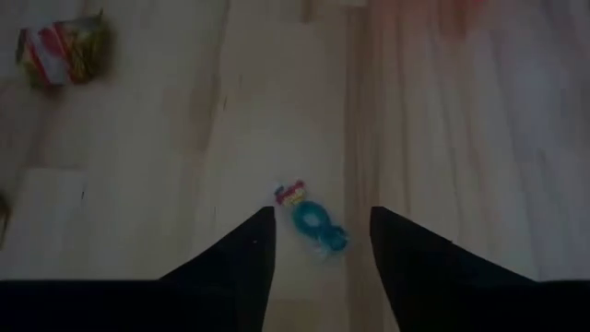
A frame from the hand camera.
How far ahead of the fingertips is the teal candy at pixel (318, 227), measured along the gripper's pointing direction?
92 millimeters forward.
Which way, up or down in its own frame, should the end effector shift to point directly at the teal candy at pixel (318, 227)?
Down.
